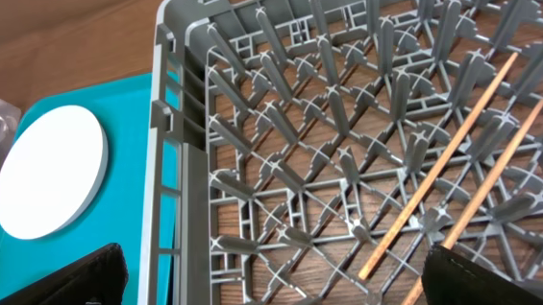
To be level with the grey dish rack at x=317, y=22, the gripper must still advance 11.0 in.
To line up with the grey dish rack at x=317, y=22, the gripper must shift right.
